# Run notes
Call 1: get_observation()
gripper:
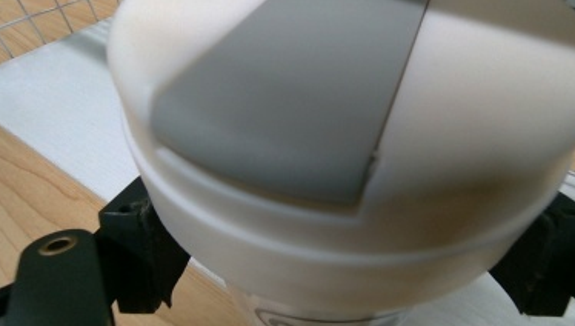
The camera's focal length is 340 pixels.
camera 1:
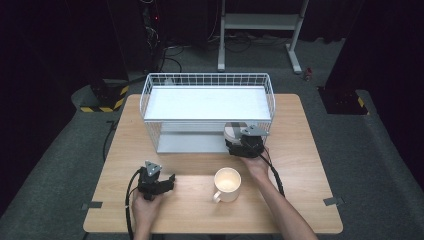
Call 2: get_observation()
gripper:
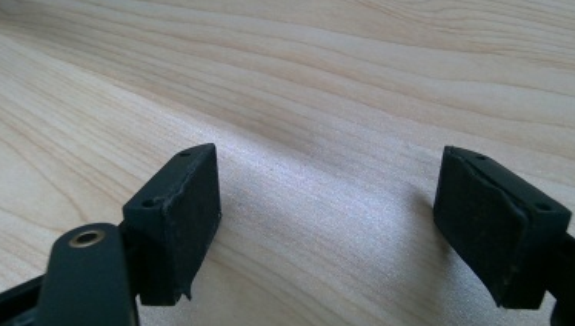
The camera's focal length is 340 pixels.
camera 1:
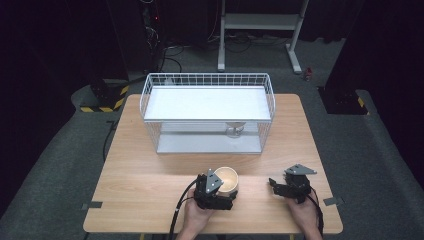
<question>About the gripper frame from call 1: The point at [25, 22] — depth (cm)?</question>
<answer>34.0 cm</answer>
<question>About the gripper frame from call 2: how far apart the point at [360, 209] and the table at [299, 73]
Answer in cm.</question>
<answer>6.0 cm</answer>
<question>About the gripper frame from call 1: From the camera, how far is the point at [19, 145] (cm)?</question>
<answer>22.5 cm</answer>
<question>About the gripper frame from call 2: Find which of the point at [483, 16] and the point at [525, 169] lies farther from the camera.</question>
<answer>the point at [483, 16]</answer>
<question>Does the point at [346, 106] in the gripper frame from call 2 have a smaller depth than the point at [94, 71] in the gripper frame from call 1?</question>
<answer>yep</answer>
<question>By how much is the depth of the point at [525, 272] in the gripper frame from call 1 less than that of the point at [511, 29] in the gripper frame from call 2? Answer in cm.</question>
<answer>6.9 cm</answer>
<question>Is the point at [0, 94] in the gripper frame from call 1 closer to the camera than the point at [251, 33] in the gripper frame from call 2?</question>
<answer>nope</answer>
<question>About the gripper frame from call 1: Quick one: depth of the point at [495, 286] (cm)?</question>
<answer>13.7 cm</answer>
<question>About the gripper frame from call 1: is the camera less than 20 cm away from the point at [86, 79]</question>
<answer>nope</answer>
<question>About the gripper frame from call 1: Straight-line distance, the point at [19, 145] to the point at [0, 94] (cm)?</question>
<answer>4.4 cm</answer>
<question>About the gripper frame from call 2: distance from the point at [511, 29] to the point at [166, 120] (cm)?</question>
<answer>14.8 cm</answer>
